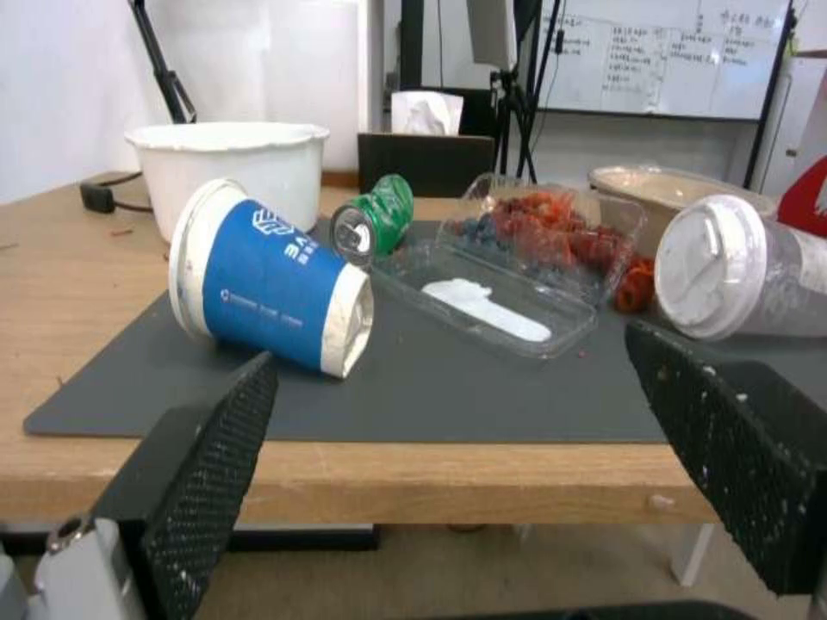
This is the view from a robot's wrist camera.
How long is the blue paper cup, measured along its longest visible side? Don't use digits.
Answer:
thirteen centimetres
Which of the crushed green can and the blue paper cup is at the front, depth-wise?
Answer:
the blue paper cup
